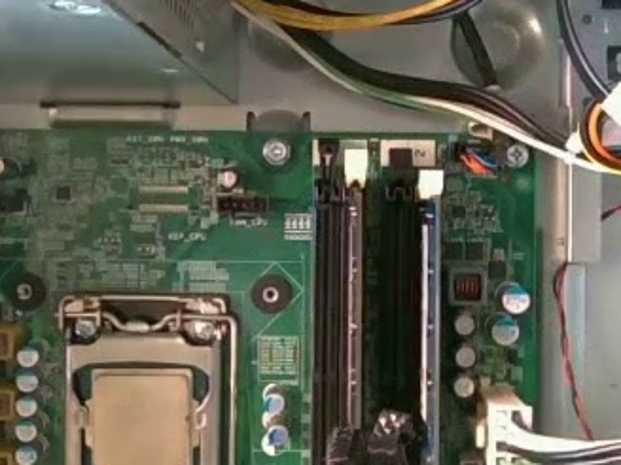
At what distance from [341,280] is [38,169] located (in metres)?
0.099

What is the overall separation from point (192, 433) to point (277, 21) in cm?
12.4

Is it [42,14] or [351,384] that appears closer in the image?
[42,14]

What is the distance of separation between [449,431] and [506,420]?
0.023 m

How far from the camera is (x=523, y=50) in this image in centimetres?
23.5

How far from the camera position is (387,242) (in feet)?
0.729

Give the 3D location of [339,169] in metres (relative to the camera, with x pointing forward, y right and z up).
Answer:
(0.223, 0.009, 0.019)

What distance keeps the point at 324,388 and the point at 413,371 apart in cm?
2.6

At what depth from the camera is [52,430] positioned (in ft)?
0.761

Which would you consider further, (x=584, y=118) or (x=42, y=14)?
(x=584, y=118)

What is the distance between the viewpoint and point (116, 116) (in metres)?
0.231

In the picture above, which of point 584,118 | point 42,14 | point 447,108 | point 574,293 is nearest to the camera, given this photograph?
point 42,14

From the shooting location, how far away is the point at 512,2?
23.4 centimetres

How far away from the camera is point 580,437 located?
0.245 meters

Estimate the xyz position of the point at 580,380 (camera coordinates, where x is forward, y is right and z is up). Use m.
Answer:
(0.243, 0.086, -0.047)

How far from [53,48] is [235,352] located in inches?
4.74

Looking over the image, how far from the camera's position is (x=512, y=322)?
0.223 meters

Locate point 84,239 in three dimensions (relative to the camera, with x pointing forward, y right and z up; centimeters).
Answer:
(23.1, -6.9, -0.2)

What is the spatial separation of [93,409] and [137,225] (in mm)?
56

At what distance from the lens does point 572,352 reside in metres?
0.242

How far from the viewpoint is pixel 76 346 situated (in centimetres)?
22.7

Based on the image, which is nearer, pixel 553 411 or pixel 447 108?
pixel 447 108

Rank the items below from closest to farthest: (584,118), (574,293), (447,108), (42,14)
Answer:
(42,14), (584,118), (447,108), (574,293)
